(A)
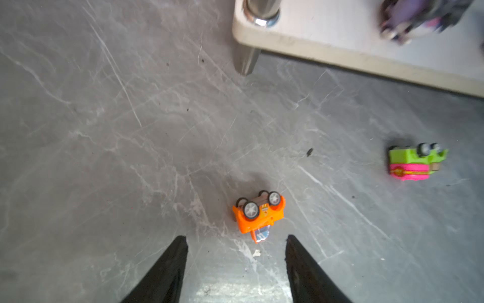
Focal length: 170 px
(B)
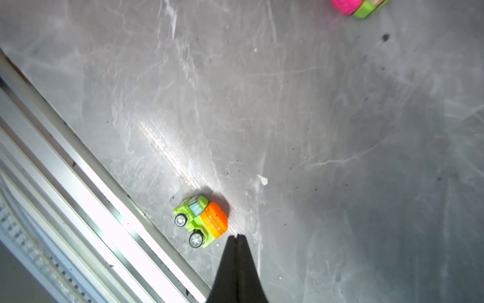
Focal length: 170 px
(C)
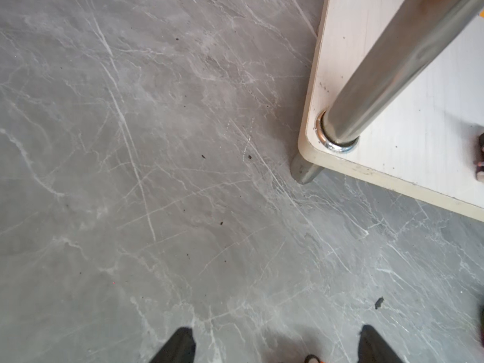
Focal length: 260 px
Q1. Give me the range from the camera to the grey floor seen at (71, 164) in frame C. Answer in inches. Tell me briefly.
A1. 8.0 in, roughly.

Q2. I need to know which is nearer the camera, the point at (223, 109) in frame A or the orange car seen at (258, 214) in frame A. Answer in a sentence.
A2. That's the orange car seen at (258, 214) in frame A.

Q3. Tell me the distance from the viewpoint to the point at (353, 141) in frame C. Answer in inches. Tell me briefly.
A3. Approximately 6.4 in.

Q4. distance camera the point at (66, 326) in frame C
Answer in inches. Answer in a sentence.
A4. It's about 6.7 in away.

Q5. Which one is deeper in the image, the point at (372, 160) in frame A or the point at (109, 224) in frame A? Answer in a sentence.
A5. That's the point at (372, 160) in frame A.

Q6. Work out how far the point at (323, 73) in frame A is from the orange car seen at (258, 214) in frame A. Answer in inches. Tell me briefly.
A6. 7.2 in

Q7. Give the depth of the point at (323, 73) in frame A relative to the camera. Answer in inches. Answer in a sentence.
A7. It's 8.4 in away.

